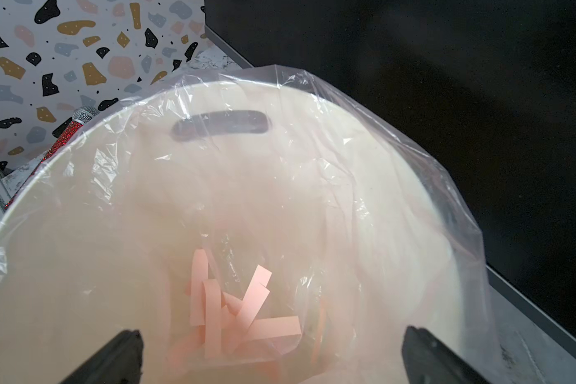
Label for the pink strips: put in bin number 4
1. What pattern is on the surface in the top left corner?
Terrazzo-style speckles in black, tan, pink and grey
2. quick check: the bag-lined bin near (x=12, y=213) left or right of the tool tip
left
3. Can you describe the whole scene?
The camera looks down into a pale round bin lined with a clear plastic bag, with several pink strips lying inside. Behind it are a speckled surface on the left and a plain black surface on the right. Two dark gripper tips show at the bottom edge.
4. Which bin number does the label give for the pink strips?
Bin number 4
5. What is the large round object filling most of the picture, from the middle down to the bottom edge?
A bin lined with a clear plastic bag
